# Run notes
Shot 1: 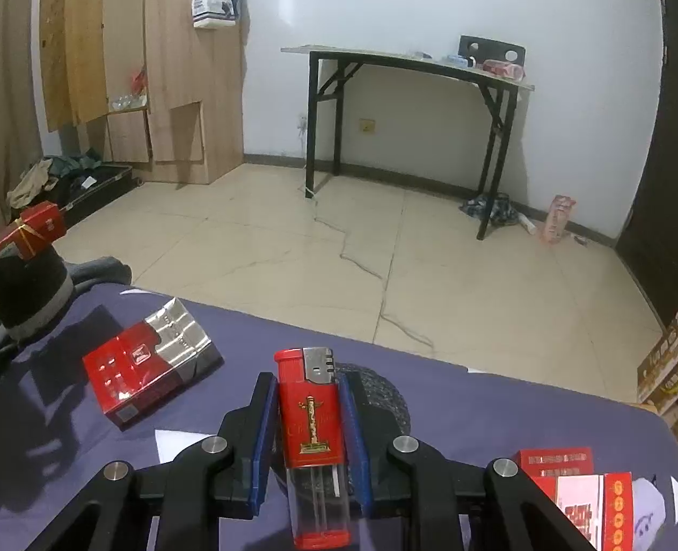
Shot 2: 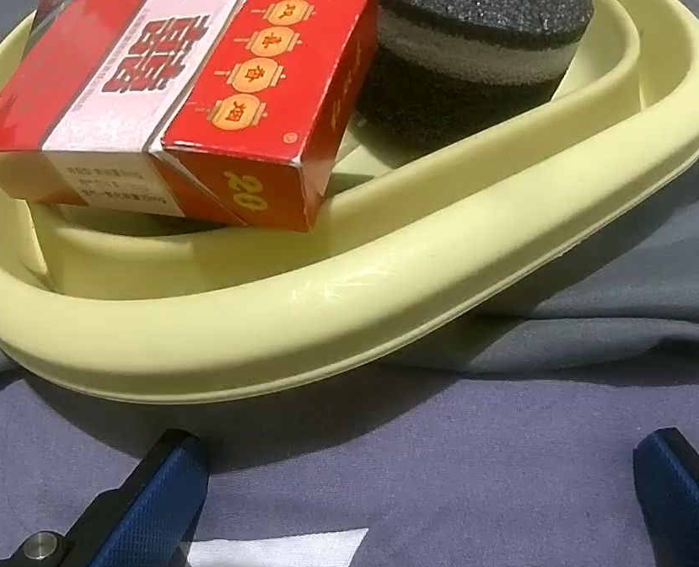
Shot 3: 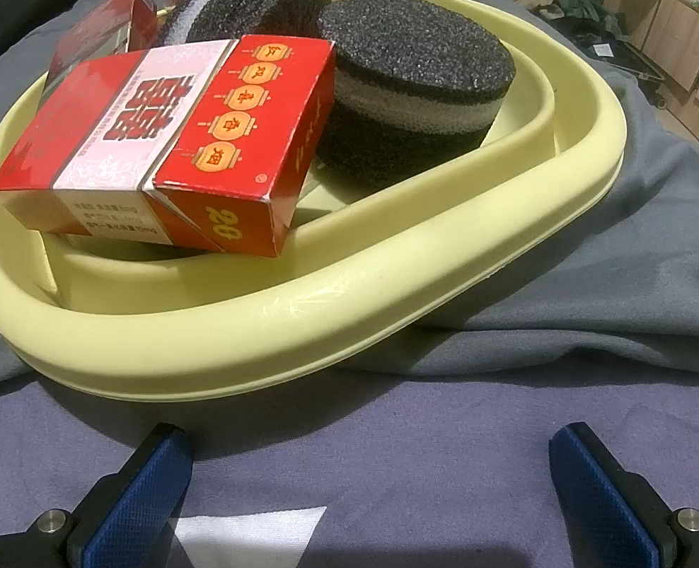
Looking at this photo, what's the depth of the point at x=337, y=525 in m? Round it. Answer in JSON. {"answer_m": 0.1}
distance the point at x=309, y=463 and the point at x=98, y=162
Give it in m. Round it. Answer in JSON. {"answer_m": 0.1}
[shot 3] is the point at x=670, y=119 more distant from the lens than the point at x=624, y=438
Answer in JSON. {"answer": true}
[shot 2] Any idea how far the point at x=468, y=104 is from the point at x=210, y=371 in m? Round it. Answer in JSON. {"answer_m": 0.1}
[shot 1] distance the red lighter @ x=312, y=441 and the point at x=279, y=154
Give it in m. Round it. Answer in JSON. {"answer_m": 2.3}
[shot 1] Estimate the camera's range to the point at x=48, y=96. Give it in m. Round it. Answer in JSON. {"answer_m": 1.2}
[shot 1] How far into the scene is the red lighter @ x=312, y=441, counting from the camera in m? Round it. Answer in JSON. {"answer_m": 0.1}
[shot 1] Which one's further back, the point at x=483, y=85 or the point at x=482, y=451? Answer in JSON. {"answer": "point at x=483, y=85"}
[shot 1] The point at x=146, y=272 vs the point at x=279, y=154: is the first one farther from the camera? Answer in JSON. {"answer": false}
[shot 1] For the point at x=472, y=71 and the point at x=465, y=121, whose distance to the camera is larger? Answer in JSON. {"answer": "point at x=465, y=121"}
